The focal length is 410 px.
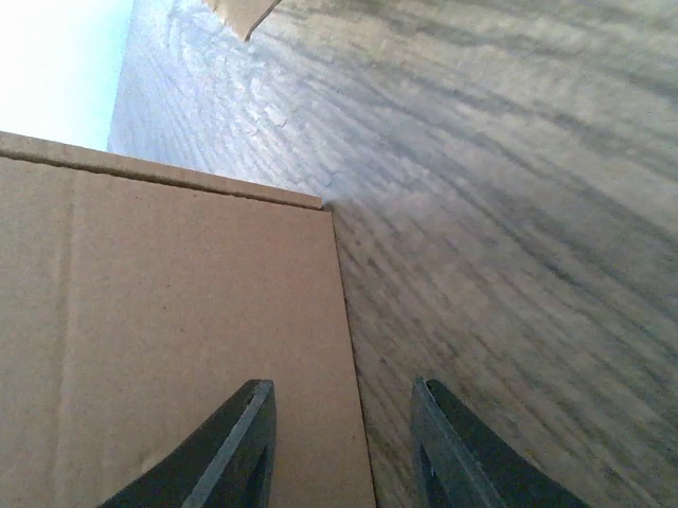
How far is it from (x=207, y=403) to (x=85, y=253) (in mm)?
40

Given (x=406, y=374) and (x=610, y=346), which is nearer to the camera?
(x=610, y=346)

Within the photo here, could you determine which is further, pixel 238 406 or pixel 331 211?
pixel 331 211

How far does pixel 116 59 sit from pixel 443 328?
641 millimetres

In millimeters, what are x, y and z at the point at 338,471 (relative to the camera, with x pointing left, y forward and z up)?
(0, 105, -55)

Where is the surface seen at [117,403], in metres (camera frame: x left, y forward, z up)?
(0.042, 0.078, -0.028)

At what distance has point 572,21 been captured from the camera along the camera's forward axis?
0.259 feet

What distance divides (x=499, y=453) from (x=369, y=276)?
6.5 centimetres

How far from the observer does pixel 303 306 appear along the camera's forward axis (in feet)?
0.378

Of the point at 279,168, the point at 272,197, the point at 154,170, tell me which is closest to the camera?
the point at 154,170

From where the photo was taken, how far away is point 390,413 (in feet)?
0.355

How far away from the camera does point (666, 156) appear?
0.065 m

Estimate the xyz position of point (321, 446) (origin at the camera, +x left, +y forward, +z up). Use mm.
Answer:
(4, 104, -48)

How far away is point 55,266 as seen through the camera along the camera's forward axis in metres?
0.079

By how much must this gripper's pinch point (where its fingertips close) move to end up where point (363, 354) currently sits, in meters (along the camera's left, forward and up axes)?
(-0.006, 0.023, 0.006)

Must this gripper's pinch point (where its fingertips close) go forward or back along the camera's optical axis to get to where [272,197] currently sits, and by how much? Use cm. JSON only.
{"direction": "forward", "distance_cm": 2.9}

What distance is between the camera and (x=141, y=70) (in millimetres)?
421

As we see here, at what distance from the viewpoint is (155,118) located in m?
0.352

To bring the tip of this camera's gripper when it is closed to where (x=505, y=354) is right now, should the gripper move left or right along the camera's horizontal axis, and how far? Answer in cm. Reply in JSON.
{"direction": "right", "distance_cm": 3.3}

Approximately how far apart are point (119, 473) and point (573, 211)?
96 millimetres

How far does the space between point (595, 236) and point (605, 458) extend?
0.124 ft

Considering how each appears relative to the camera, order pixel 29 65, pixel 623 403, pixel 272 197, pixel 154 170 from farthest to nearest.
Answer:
pixel 29 65 → pixel 272 197 → pixel 154 170 → pixel 623 403

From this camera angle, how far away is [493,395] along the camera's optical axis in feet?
0.281

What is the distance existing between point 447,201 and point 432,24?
48 mm

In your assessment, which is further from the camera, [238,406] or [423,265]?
[423,265]

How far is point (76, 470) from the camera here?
2.76 inches

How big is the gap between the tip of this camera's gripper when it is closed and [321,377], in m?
0.017
